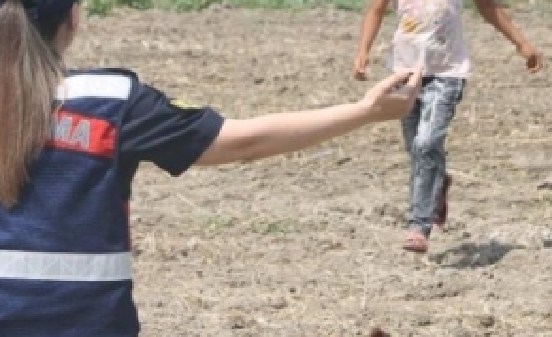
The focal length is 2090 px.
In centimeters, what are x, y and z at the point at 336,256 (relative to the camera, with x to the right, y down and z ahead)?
(20, 29, 691)

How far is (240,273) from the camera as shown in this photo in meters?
6.68

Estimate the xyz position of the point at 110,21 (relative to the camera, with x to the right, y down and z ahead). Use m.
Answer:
(-1.00, -0.88, 12.55)

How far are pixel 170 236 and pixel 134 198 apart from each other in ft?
2.23

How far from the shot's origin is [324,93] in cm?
1006

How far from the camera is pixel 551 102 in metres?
9.79

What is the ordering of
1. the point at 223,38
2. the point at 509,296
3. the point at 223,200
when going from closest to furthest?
1. the point at 509,296
2. the point at 223,200
3. the point at 223,38

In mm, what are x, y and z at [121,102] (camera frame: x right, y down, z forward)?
(-298, -127, 4028)

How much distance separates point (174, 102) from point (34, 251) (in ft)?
1.32

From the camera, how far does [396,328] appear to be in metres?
5.86

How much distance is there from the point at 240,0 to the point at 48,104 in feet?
31.1

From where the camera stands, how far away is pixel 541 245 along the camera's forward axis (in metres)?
7.02

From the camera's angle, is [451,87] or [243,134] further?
[451,87]

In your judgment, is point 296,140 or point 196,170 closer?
point 296,140

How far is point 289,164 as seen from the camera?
8.46 m

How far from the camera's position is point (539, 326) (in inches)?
235

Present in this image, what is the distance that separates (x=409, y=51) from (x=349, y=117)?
293 cm

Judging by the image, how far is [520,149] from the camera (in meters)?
8.73

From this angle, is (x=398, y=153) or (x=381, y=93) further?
(x=398, y=153)

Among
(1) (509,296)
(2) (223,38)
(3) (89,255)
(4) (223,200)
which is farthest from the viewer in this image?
(2) (223,38)

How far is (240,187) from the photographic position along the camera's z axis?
8083mm

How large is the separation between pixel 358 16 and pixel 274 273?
651cm

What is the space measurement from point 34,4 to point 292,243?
320 centimetres
